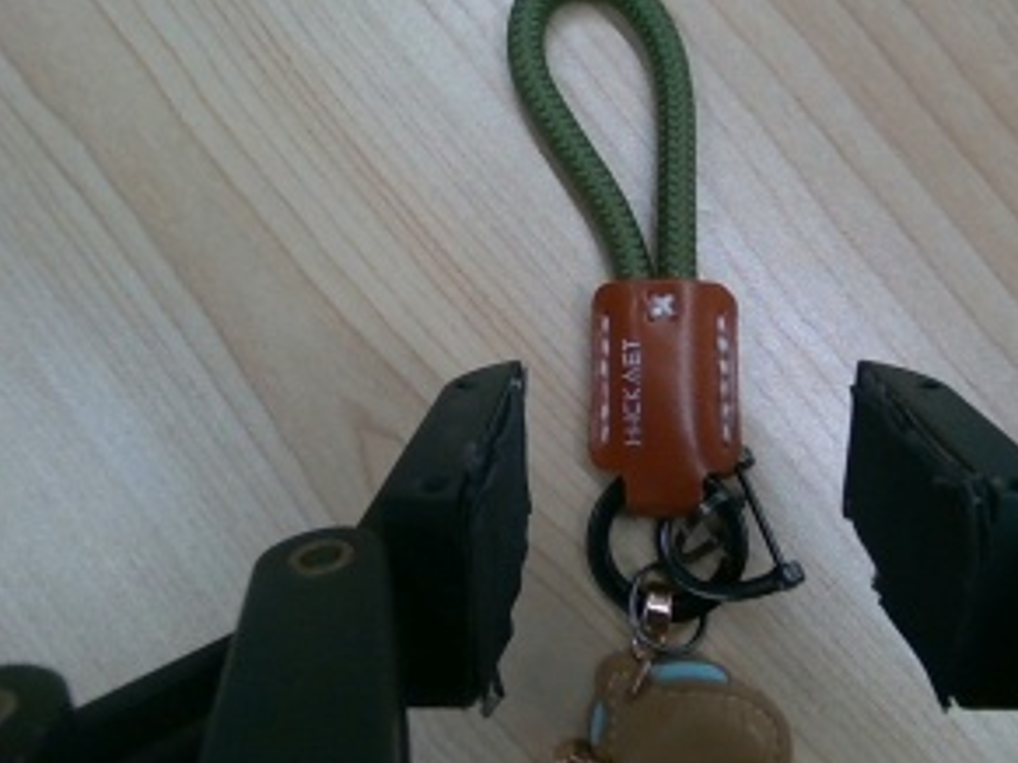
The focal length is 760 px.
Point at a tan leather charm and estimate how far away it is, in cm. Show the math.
Pixel: (690, 736)
Edge pixels: (592, 724), (785, 724)
Apparent size = 785 - 592 = 193 px
Actual size ~ 3.3 cm
Distance = focal length * actual size / apparent size = 760 * 3.3 / 193 = 13.0 cm
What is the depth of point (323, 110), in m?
0.142
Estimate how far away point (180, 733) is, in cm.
6.1
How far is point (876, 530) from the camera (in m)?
0.093
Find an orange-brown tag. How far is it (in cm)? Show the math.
Pixel: (666, 320)
Edge pixels: (666, 281), (666, 516)
Apparent size = 516 - 281 = 235 px
Actual size ~ 3.9 cm
Distance = focal length * actual size / apparent size = 760 * 3.9 / 235 = 12.6 cm
